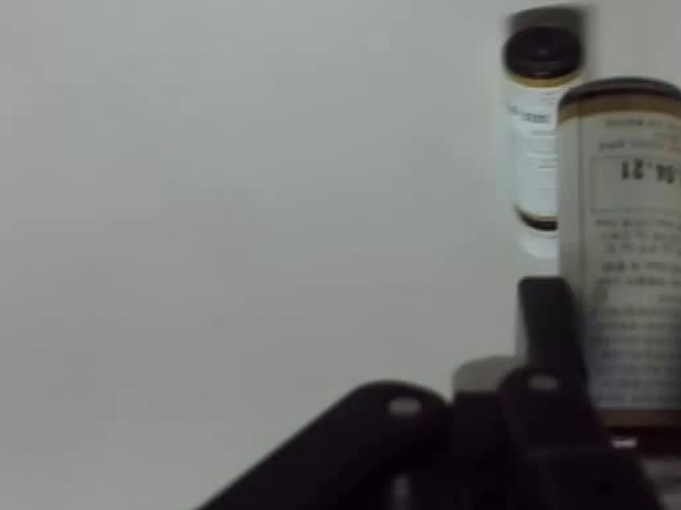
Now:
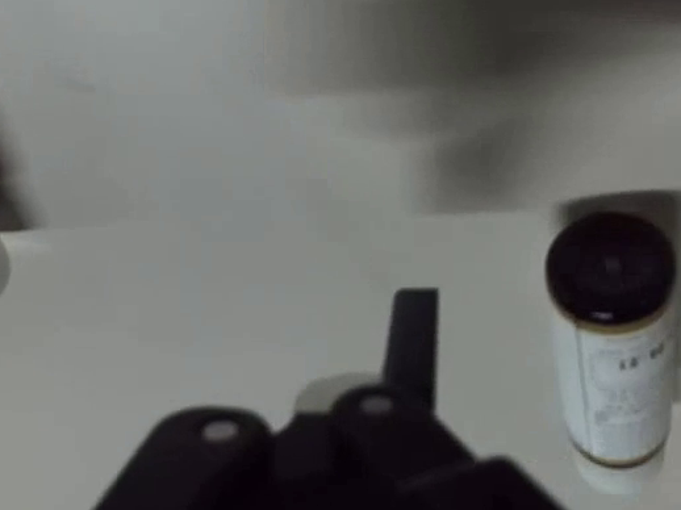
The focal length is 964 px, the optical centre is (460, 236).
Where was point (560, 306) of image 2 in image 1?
moved
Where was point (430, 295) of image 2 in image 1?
on the gripper
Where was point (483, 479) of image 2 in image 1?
on the gripper
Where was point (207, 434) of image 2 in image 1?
on the gripper
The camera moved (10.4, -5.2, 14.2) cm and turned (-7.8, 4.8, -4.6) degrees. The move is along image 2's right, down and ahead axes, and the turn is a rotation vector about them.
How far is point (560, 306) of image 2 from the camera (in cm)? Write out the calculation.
Same point in image 1: it moved, so can't triangulate
Estimated depth: about 17.5 cm
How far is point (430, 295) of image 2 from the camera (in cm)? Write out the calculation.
Same point in image 1: it moves with the camera, so can't triangulate
Estimated depth: about 15.7 cm
